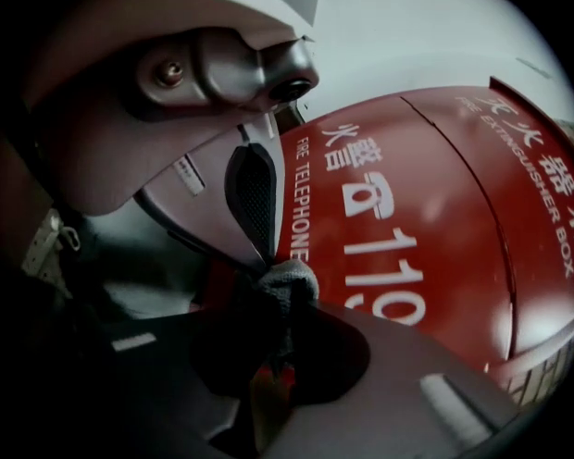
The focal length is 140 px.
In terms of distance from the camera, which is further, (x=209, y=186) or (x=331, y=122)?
(x=331, y=122)

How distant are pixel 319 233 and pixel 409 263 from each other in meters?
0.07

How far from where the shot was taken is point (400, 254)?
79mm

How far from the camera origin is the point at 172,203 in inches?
1.78

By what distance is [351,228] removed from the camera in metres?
0.11

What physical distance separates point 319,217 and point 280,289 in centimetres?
7.4

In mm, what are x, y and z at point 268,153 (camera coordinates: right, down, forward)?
(-14, -56, 96)

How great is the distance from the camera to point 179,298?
164mm

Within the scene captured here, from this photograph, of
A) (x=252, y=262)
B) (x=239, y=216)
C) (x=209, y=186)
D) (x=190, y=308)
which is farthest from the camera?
(x=190, y=308)

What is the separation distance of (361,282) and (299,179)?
127mm

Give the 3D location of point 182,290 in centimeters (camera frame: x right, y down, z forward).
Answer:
(-15.3, 9.0, 16.9)

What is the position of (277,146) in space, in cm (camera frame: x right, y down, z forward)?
(-0.8, -6.7, 10.3)

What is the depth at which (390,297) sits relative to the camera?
7.3cm

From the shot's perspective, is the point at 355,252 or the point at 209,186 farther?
the point at 355,252

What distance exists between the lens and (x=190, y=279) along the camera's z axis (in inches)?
7.06

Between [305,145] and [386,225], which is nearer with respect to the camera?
[386,225]

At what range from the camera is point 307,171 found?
0.16 m

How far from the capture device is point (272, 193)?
10.9 cm

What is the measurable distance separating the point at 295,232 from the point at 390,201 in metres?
0.09

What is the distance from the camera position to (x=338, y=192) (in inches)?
4.92

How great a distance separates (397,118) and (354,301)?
201 mm

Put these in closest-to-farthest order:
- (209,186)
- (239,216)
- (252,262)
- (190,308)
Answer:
(209,186) → (239,216) → (252,262) → (190,308)
